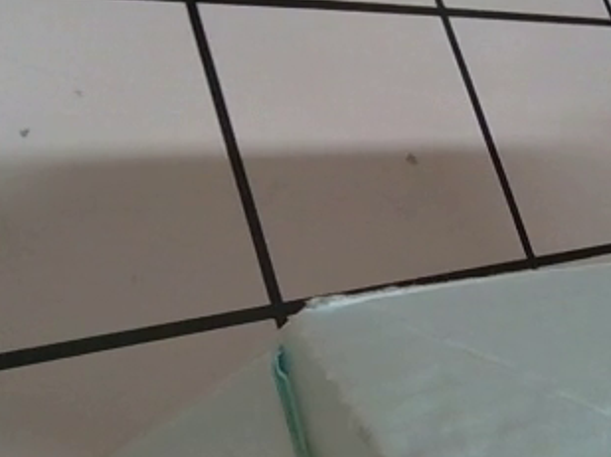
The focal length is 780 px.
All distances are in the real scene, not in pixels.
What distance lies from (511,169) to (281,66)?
0.091 meters

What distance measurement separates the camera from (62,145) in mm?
209

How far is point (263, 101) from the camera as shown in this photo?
242 millimetres

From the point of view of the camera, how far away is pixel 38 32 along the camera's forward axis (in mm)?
218

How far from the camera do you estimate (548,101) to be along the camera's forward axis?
11.90 inches

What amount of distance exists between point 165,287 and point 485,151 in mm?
130

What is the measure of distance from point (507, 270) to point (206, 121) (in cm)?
11.0

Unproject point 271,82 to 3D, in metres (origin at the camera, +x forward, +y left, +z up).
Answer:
(0.246, 0.010, 0.045)

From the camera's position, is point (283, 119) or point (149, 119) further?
point (283, 119)

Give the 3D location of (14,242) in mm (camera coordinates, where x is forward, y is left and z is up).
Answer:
(194, 70, -4)

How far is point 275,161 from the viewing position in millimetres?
236

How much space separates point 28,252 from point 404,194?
0.380ft

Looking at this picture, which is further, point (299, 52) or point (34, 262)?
point (299, 52)

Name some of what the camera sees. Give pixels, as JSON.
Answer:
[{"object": "box", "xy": [608, 384]}]

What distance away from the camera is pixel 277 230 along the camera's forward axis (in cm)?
22.7

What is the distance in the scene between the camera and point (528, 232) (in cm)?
27.1

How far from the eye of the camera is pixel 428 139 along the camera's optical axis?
267 millimetres
